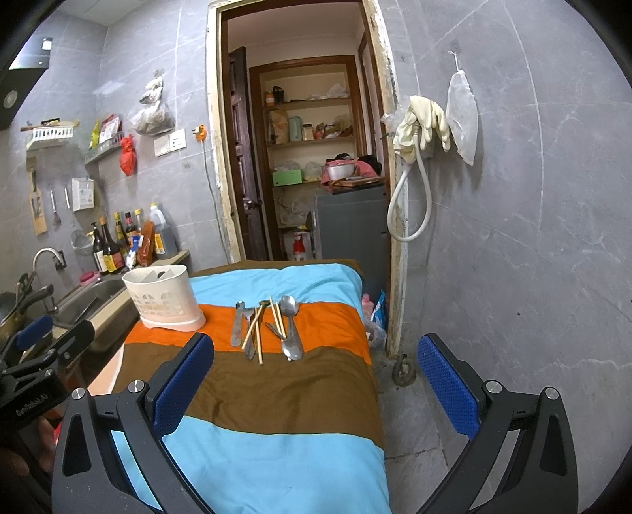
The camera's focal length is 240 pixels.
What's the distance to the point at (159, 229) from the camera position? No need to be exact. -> 89 cm
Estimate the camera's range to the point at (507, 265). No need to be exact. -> 44 cm
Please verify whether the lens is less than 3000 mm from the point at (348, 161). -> yes
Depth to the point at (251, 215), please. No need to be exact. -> 165 cm
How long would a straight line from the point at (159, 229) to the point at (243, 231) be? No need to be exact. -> 39 cm
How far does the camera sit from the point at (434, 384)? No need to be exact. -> 9 cm
